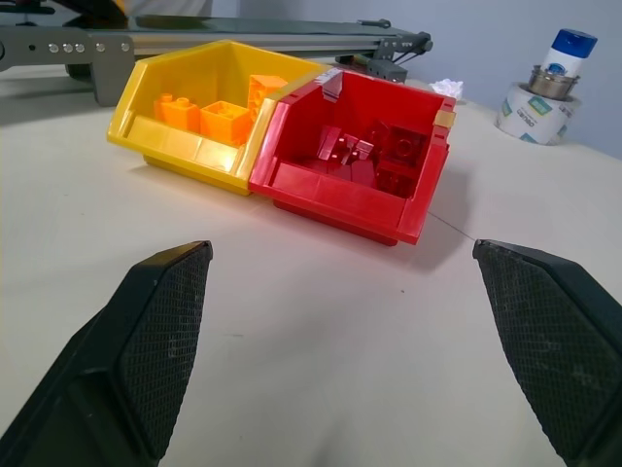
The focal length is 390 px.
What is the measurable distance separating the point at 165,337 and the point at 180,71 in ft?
0.978

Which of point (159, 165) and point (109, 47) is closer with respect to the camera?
point (159, 165)

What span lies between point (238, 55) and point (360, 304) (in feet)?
0.901

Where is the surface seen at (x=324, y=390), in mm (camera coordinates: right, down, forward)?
(8, 71, 172)

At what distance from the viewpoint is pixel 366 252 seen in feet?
0.867

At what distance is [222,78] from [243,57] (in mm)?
28

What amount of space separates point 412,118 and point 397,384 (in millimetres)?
251

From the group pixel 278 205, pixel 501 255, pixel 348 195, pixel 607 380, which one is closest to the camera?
pixel 607 380

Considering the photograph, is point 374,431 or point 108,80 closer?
point 374,431

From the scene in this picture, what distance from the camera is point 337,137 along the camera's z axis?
308mm

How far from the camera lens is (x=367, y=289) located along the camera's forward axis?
23.4cm

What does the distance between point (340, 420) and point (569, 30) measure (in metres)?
0.552

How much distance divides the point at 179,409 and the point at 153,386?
0.045 ft

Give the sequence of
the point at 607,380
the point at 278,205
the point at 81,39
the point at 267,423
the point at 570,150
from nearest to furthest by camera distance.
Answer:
the point at 607,380 → the point at 267,423 → the point at 278,205 → the point at 81,39 → the point at 570,150

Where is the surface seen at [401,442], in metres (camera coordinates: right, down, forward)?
(0.040, 0.087, 0.158)

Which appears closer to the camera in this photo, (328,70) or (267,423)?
(267,423)

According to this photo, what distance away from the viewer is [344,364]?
18.5 centimetres

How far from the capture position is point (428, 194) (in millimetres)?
240

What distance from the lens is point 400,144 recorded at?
0.302 m

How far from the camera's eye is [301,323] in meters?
0.202

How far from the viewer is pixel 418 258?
26.9cm

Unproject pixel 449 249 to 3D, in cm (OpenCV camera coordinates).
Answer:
(10.6, 1.2, 28.5)

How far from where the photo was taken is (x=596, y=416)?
61 mm
